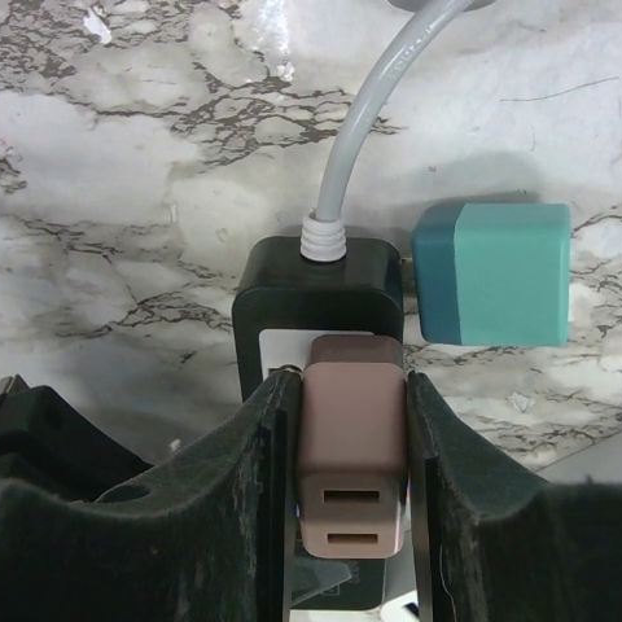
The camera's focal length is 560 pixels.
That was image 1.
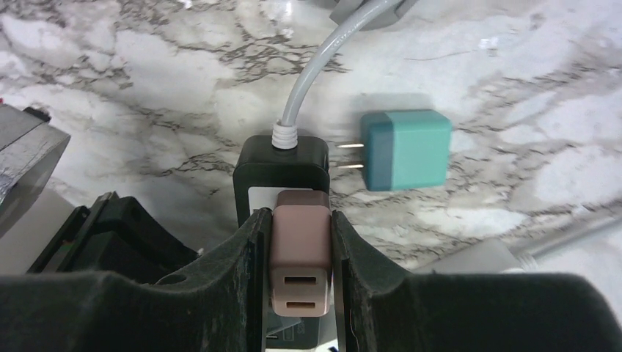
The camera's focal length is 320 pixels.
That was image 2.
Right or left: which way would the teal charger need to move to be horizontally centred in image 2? left
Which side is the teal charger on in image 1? right
